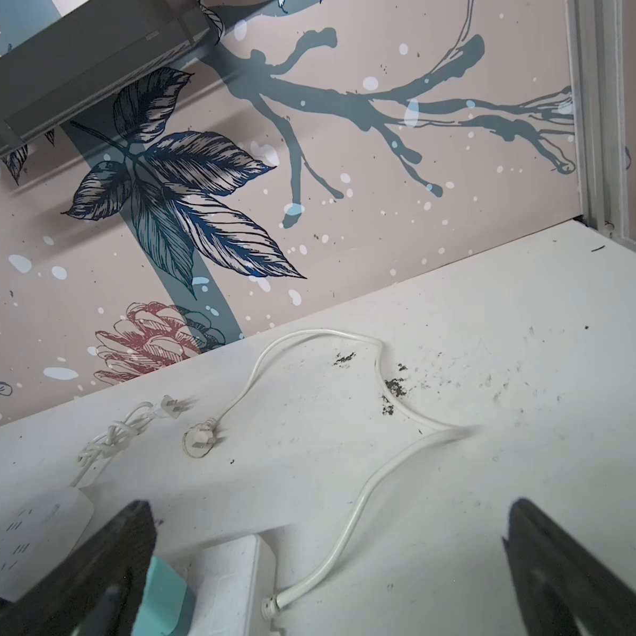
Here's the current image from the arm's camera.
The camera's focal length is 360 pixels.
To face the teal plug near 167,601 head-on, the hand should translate 91mm left and 142mm down.
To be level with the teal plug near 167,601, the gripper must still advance 52mm.
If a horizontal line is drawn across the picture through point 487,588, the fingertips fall above it.
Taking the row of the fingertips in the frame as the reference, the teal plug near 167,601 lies below it.
